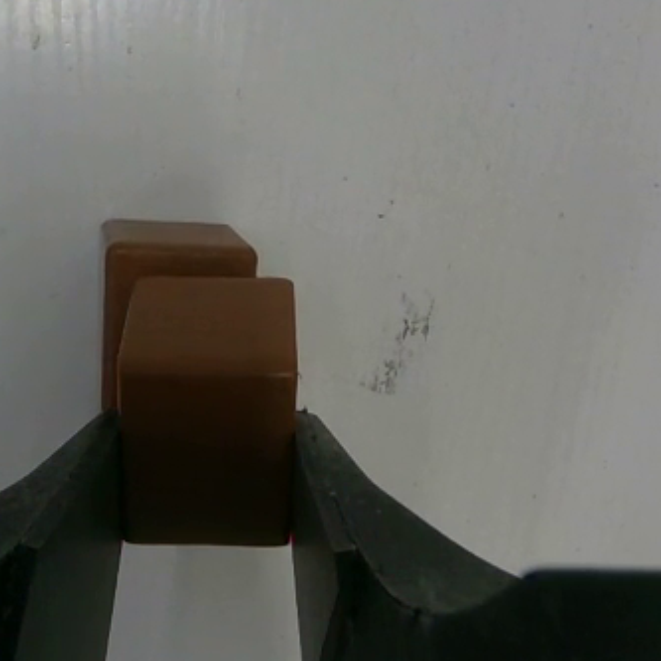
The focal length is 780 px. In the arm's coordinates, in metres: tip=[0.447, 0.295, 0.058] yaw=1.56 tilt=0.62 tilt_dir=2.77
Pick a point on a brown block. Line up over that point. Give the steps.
Brown block: at (209, 344)
Going straight down, the gripper lands at: (207, 429)
Gap right in the picture ~ -0.002 m
Gap up in the picture ~ 0.022 m
Picture right, in the arm's axes = (cos(yaw), sin(yaw)) = (cos(1.56), sin(1.56)) = (0.011, 1.000)
Picture up, in the arm's axes = (-sin(yaw), cos(yaw)) = (-1.000, 0.011)
Move = gap right * picture right + gap up * picture up = -0.002 * (0.011, 1.000) + 0.022 * (-1.000, 0.011) = (-0.022, -0.002) m
New position = tip + move = (0.447, 0.295) + (-0.022, -0.002) = (0.425, 0.293) m
Length of the move = sqrt((-0.022)**2 + (-0.002)**2) = 0.022 m
Lined up before the move (within 0.02 m)? 0.022 >= 0.02, so no
